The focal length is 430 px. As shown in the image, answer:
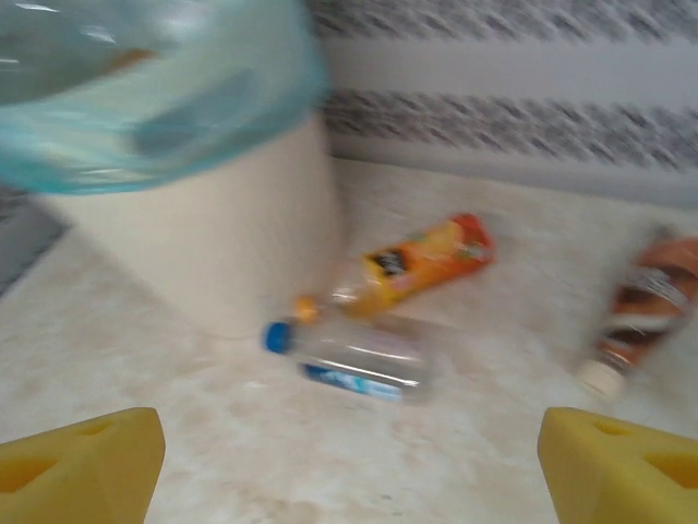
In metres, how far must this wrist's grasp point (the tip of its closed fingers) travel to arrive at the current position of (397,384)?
0.31

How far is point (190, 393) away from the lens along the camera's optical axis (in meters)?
0.44

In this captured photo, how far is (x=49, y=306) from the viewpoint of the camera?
0.55m

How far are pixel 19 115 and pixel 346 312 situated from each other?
29.6cm

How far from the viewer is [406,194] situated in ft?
1.80

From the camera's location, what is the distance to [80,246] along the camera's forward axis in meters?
0.62

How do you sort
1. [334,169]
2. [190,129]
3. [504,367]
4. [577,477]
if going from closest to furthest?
[577,477] < [190,129] < [504,367] < [334,169]

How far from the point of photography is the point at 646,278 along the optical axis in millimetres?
356

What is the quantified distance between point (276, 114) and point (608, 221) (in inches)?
14.96

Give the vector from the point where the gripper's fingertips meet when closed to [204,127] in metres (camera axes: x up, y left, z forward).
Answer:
(0.121, 0.089, 0.168)

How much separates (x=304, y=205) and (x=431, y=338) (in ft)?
0.59

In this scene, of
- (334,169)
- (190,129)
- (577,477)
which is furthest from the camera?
(334,169)

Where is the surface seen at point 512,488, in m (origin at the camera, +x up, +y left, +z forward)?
(-0.174, -0.128, 0.333)

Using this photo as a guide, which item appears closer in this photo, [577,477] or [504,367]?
[577,477]

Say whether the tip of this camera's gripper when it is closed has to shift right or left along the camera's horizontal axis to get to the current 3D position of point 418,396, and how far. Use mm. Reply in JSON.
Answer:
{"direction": "right", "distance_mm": 62}

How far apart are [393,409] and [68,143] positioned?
0.32 meters

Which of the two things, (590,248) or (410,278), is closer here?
(410,278)

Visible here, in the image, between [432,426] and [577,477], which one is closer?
[577,477]

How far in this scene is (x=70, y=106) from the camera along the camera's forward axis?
0.738 ft

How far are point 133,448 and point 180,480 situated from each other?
14.18 inches

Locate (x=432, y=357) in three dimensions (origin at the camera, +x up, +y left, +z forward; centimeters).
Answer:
(-8.7, -8.0, 41.2)

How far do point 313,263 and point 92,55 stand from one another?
29.3 centimetres

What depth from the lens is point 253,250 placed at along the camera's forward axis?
14.17 inches

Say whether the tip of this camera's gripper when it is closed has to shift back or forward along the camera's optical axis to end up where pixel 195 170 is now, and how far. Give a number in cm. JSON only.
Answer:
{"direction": "forward", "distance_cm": 18.2}

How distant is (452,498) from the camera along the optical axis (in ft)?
1.11

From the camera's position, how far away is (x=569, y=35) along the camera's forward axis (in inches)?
15.41

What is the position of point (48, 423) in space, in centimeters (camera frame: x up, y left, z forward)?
(-16.5, 31.8, 44.9)
